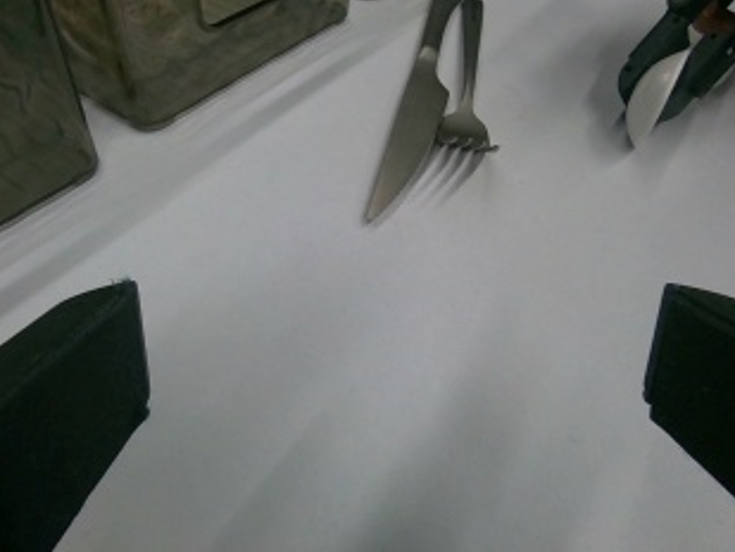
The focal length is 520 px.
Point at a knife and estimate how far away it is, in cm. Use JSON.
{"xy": [424, 96], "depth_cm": 24.9}
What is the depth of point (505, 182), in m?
0.22
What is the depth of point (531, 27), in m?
0.32
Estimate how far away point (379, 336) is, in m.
0.17
